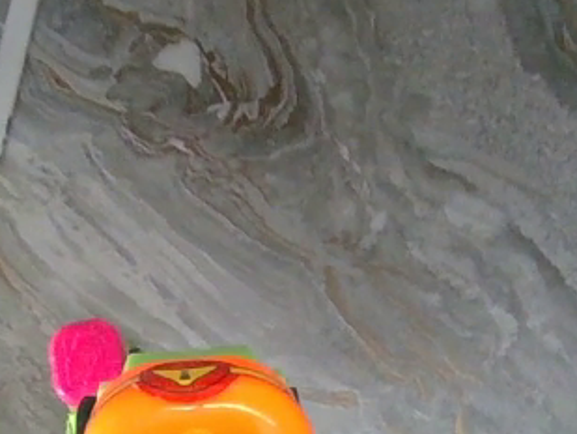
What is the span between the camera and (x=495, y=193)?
30.1cm

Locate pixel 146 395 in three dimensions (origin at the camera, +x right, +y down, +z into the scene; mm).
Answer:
(-15, 18, 73)

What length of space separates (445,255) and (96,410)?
0.23 metres

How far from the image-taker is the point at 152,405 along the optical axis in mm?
71

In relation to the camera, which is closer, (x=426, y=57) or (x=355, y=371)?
(x=355, y=371)

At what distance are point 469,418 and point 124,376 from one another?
22.0 centimetres

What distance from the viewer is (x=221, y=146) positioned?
299mm

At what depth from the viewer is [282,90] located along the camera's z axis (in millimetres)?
308

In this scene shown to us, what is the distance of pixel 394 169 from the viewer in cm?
30.1

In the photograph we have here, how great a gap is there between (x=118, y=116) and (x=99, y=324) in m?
0.10

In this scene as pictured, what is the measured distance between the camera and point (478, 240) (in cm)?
29.5

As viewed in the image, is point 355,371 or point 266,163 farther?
point 266,163

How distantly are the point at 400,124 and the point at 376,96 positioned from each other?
0.01 m

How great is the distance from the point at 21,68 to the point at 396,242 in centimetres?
17.0

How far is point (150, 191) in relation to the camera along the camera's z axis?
291 millimetres

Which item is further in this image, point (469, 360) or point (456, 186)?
point (456, 186)

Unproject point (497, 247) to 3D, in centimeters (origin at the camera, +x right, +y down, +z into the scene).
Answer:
(8.0, 1.3, 29.5)

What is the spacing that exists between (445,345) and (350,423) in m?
0.05

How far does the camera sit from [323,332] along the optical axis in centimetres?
28.0

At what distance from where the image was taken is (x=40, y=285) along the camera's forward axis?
27.7cm

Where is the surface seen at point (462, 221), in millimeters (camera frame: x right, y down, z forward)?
(67, 3, 297)
